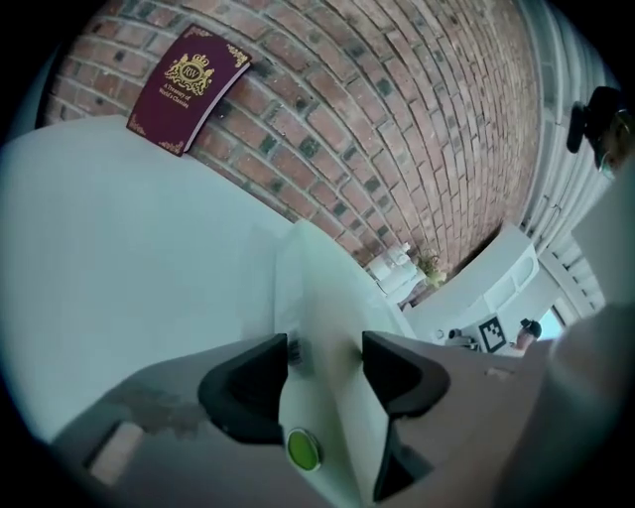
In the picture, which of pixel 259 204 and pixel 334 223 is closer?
pixel 259 204

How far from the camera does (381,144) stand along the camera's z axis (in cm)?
30.9

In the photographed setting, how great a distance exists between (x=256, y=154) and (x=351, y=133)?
0.709 feet

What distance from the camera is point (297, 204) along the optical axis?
37.1 centimetres

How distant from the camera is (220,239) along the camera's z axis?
180 mm

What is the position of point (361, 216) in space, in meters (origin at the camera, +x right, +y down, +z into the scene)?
(0.126, -0.121, 0.448)

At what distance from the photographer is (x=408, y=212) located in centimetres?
48.1

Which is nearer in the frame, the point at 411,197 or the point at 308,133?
the point at 308,133

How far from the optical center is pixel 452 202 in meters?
0.499

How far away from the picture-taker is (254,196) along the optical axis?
327 millimetres

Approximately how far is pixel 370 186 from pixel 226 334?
44.1 cm

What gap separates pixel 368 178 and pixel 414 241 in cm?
39.7

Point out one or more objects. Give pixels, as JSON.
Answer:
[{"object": "folder", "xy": [318, 297]}]

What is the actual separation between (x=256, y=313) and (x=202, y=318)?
2.41 inches

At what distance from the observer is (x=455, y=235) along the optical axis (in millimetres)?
669

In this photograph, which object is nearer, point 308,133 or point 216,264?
point 216,264

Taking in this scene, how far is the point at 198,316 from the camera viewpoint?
4.15 inches

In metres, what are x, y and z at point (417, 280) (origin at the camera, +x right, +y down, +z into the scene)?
(0.426, 0.109, 0.595)
